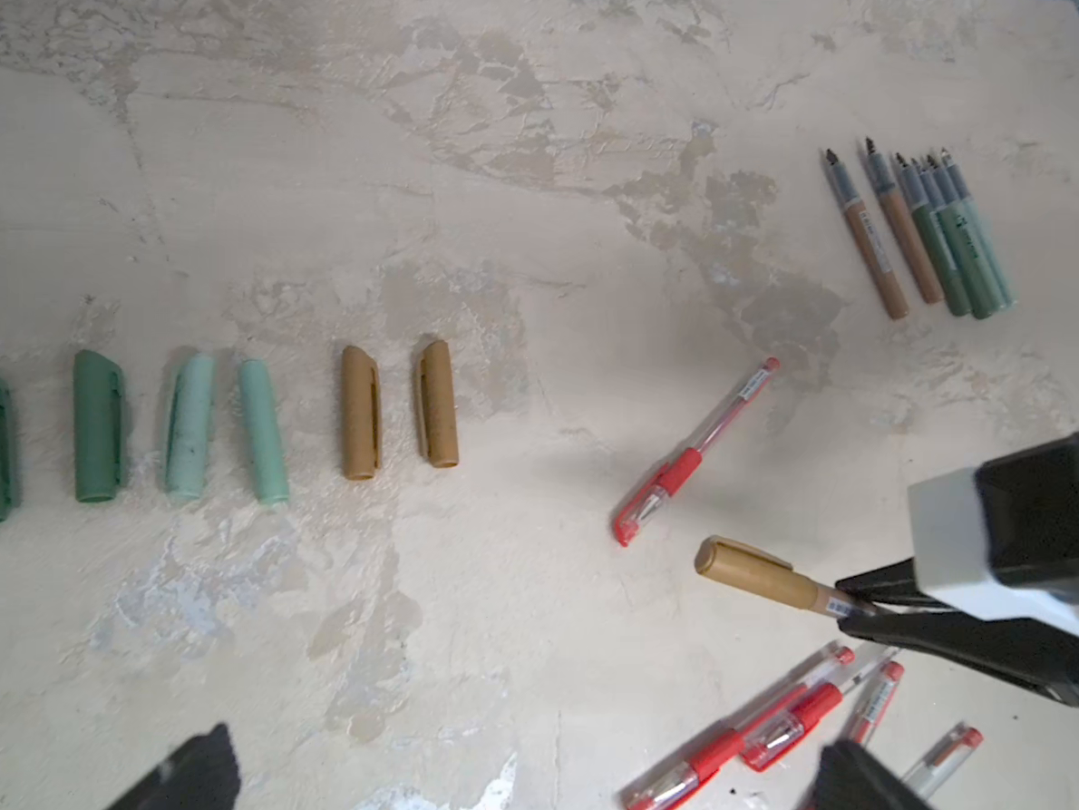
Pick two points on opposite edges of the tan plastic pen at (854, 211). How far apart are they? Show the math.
Actual size ≈ 12.3 cm
Edge pixels: (827, 150), (901, 317)
Apparent size = √((901 − 827)² + (317 − 150)²) = 183 px
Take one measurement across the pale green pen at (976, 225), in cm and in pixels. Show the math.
Actual size ≈ 12.3 cm
Edge pixels: (943, 150), (1012, 304)
Apparent size = √((1012 − 943)² + (304 − 150)²) = 169 px
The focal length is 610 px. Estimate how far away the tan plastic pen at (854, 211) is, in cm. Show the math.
Depth = focal length × actual size ÷ apparent size = 610 × 12.3 ÷ 183 = 41.0 cm
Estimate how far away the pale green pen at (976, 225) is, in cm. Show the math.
Depth = focal length × actual size ÷ apparent size = 610 × 12.3 ÷ 169 = 44.4 cm
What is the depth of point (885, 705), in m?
0.329
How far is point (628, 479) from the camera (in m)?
0.324
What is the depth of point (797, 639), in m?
0.331
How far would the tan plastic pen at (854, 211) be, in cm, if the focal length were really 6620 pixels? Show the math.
Depth = focal length × actual size ÷ apparent size = 6620 × 12.3 ÷ 183 = 445.0 cm
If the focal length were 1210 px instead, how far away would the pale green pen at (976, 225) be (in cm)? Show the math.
Depth = focal length × actual size ÷ apparent size = 1210 × 12.3 ÷ 169 = 88.1 cm
